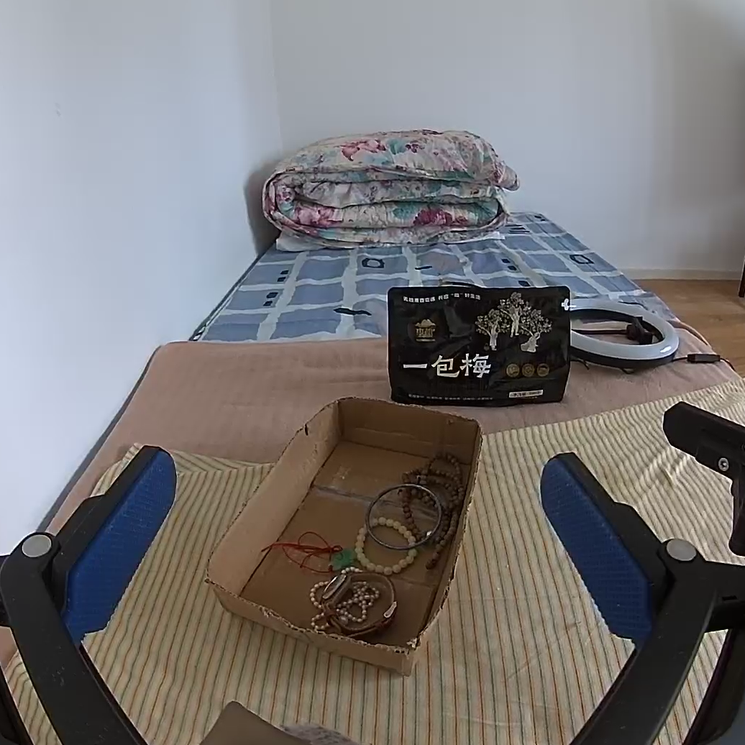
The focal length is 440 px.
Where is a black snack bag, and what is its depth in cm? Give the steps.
Location: (462, 345)
Edge pixels: (478, 405), (479, 287)
Size in pixels = √((479 − 478)² + (405 − 287)²) = 118 px
True size ≈ 15.1 cm
Depth = focal length × true size ÷ size in pixels = 440 × 15.1 ÷ 118 = 56.3 cm
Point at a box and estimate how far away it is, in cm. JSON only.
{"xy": [354, 449], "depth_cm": 48.6}
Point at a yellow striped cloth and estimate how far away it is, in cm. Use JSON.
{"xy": [522, 657], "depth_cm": 25.0}
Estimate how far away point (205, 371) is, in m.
0.67
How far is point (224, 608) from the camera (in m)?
0.31
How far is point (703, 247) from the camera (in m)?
1.65
